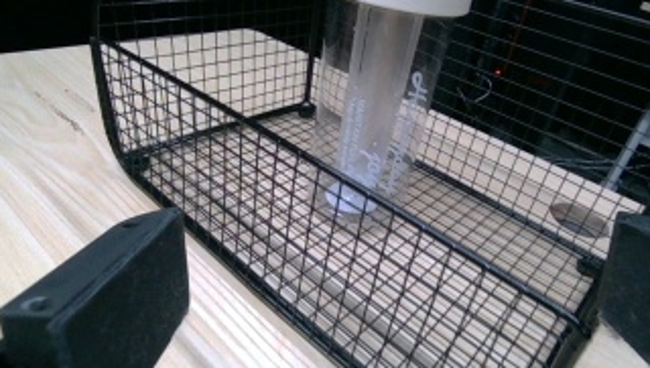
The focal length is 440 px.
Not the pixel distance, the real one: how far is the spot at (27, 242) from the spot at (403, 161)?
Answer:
0.233 m or so.
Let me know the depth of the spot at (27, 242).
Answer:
Roughly 0.269 m.
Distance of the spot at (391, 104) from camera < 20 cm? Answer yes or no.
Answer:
no
